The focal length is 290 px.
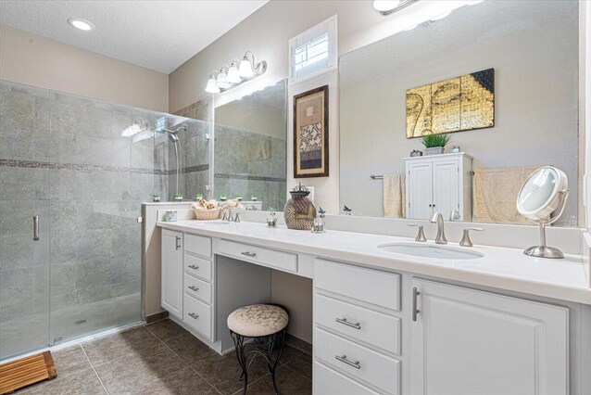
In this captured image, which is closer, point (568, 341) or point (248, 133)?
point (568, 341)

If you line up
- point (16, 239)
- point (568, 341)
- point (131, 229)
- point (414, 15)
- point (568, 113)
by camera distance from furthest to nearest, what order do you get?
point (131, 229) → point (16, 239) → point (414, 15) → point (568, 113) → point (568, 341)

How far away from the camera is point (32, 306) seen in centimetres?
206

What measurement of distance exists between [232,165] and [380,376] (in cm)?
207

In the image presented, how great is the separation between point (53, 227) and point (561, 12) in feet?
10.3

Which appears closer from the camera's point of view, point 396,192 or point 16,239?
point 396,192

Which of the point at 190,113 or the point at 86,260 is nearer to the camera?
the point at 86,260

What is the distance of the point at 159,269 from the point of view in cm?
252

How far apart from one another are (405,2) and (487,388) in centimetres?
168

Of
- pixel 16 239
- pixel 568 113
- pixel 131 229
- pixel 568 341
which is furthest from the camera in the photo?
pixel 131 229

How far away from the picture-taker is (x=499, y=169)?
1.20 meters

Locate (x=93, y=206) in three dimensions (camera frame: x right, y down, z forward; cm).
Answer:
(-162, 7, 230)

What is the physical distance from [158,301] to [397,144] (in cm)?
232

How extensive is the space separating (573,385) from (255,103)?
2358 millimetres

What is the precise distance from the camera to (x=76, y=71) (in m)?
2.88

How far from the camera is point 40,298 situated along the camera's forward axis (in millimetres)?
2091

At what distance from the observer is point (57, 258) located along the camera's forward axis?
217 cm

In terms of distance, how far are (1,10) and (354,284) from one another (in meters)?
3.40

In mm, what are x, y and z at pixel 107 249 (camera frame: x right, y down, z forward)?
(-1548, 431, 2374)

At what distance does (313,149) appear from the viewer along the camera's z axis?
196cm

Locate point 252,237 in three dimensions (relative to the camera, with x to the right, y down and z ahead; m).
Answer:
(-0.23, 0.21, 1.52)

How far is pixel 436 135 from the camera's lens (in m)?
1.38

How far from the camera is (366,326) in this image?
1047 mm
